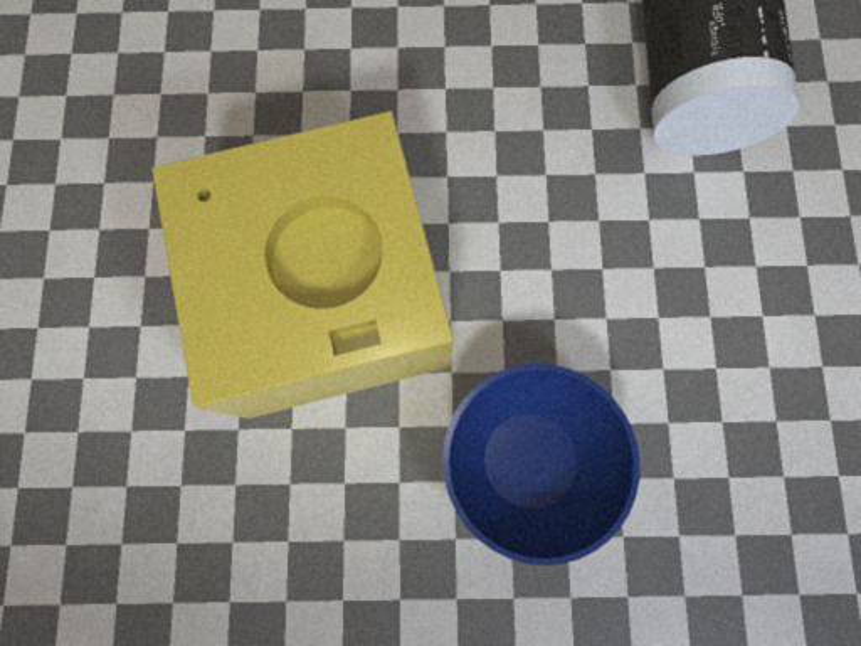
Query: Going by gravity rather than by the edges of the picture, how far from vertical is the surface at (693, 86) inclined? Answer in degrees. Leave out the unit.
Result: 44
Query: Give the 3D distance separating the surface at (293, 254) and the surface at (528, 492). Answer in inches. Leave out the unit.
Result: 7
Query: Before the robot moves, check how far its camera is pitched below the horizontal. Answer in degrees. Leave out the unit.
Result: 78
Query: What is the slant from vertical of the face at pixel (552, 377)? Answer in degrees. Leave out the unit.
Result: 19
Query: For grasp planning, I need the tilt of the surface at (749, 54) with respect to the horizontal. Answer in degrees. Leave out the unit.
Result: 3
